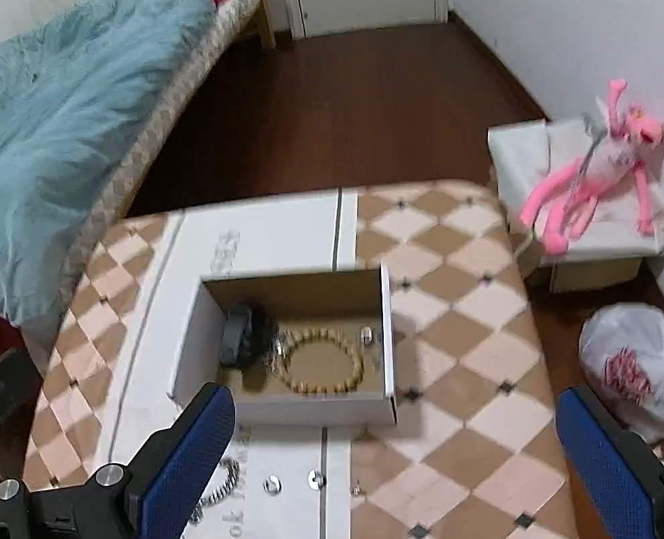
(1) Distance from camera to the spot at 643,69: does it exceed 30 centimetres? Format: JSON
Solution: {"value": true}
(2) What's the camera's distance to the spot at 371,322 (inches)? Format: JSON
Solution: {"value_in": 15.7}
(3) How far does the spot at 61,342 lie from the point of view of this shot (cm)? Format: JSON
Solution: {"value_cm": 45.7}
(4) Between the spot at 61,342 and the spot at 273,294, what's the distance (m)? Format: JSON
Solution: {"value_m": 0.322}
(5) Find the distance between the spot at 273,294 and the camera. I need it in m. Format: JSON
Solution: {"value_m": 0.389}
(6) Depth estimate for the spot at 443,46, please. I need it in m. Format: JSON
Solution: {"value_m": 1.866}
